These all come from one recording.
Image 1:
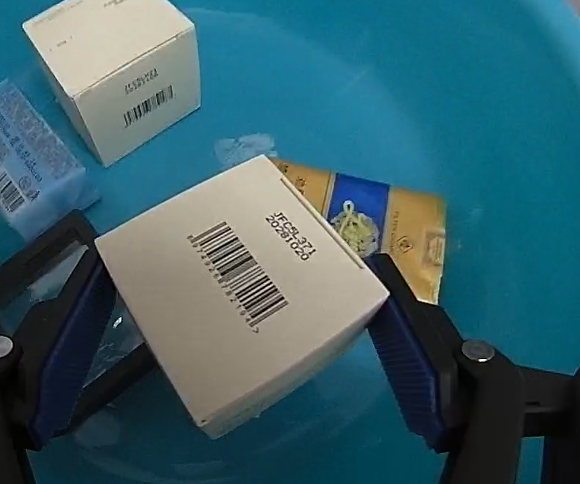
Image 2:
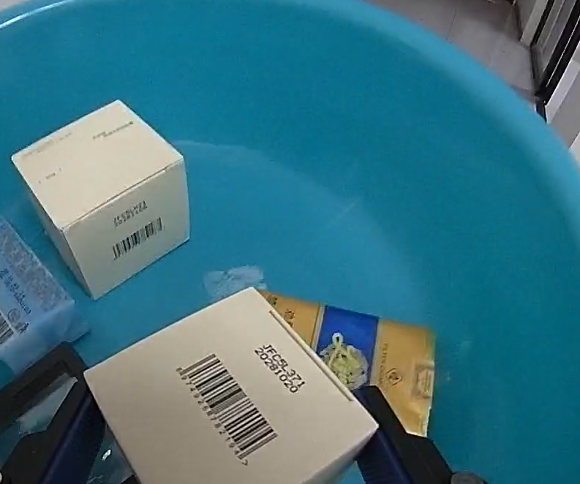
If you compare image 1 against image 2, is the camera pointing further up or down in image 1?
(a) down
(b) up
a
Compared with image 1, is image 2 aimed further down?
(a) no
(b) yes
a
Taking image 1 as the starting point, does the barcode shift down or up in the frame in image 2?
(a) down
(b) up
a
